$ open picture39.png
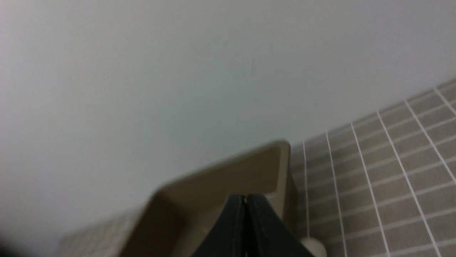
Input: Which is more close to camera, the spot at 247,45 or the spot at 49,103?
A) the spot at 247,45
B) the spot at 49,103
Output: A
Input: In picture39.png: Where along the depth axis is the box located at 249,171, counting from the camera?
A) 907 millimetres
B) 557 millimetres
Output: B
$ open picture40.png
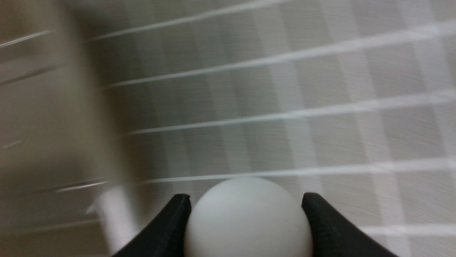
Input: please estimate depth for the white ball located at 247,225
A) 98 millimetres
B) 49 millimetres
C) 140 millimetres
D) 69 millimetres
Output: A
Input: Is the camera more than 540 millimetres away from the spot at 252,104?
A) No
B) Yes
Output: A
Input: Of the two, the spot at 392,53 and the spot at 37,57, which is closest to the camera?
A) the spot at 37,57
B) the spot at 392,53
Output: B
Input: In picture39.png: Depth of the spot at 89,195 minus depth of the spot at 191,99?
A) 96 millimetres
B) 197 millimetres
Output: B
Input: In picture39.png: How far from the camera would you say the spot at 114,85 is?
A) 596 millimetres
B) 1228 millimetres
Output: A
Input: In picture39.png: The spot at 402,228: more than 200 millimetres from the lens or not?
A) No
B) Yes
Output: B
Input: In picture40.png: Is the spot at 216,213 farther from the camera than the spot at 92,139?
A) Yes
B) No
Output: B
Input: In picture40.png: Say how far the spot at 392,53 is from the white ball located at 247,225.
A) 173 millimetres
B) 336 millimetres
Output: A
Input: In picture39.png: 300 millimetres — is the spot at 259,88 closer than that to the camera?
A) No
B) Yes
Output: A
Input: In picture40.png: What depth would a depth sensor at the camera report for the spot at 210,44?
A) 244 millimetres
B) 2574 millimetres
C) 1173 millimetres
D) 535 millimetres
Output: A
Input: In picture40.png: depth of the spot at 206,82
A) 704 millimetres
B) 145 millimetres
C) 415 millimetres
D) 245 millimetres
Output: D
